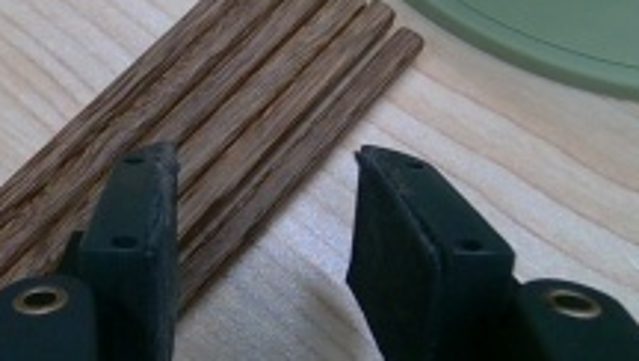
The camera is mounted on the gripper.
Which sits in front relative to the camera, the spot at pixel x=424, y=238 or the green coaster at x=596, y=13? the spot at pixel x=424, y=238
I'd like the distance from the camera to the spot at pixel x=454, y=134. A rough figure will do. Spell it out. fourteen centimetres
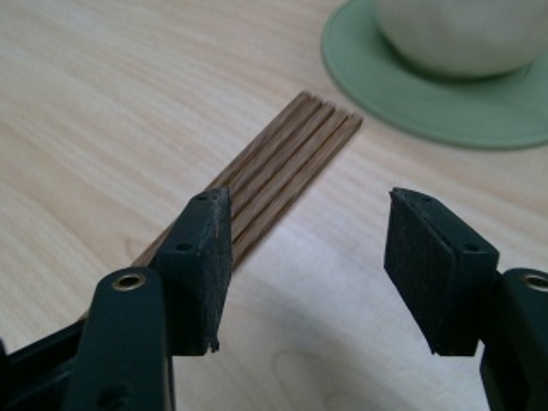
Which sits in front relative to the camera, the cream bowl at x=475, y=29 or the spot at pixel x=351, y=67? the cream bowl at x=475, y=29
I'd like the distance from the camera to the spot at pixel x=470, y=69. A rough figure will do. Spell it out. nineteen centimetres
